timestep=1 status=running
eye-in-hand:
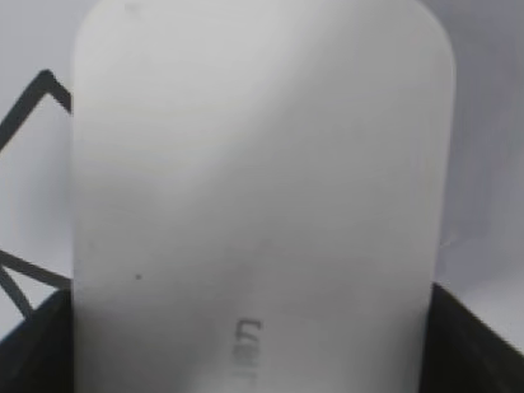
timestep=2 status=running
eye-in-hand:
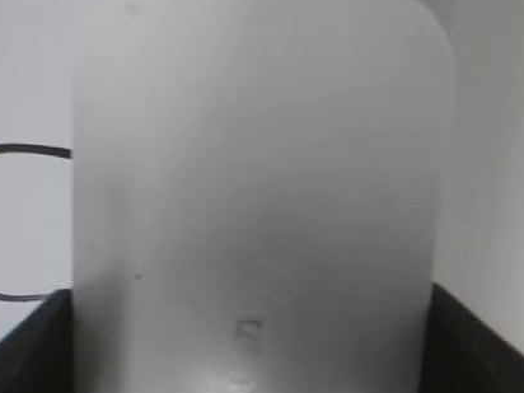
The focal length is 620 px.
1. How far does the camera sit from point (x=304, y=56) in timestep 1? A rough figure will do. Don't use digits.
ten centimetres
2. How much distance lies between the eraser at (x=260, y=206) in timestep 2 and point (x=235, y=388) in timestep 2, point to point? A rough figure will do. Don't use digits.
three centimetres
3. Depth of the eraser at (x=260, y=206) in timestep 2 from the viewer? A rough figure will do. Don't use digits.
ten centimetres
